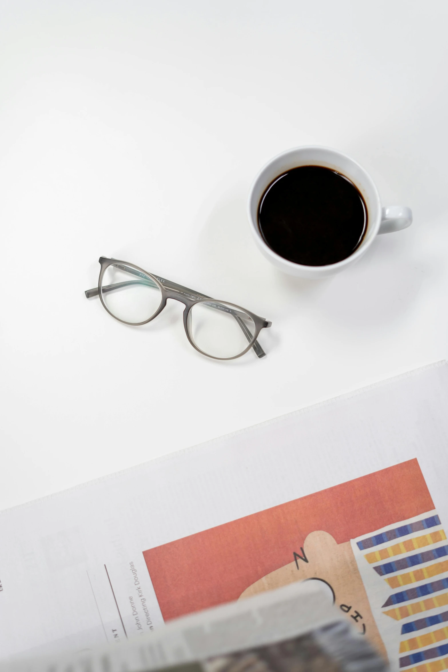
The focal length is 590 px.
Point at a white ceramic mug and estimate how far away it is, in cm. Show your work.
Position in the image: (358, 179)
Edge pixels: (250, 190), (410, 222)
Span in pixels = √((410 − 250)² + (222 − 190)²) = 163 px
True span ≈ 10.9 cm
Depth = focal length × true span ÷ span in pixels = 590 × 10.9 ÷ 163 = 39.5 cm
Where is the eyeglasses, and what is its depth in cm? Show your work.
Position in the image: (198, 310)
Edge pixels: (99, 279), (265, 353)
Span in pixels = √((265 − 99)² + (353 − 279)²) = 182 px
True span ≈ 13.9 cm
Depth = focal length × true span ÷ span in pixels = 590 × 13.9 ÷ 182 = 45.1 cm
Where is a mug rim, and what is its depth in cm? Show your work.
Position in the image: (302, 265)
Edge pixels: (252, 181), (369, 245)
Span in pixels = √((369 − 252)² + (245 − 181)²) = 133 px
True span ≈ 8.6 cm
Depth = focal length × true span ÷ span in pixels = 590 × 8.6 ÷ 133 = 38.2 cm
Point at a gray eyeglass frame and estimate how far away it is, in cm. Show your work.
Position in the image: (183, 298)
Edge pixels: (99, 273), (258, 334)
Span in pixels = √((258 − 99)² + (334 − 273)²) = 170 px
True span ≈ 12.7 cm
Depth = focal length × true span ÷ span in pixels = 590 × 12.7 ÷ 170 = 44.1 cm
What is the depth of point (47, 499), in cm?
43.8
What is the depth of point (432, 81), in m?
0.443
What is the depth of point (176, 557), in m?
0.429
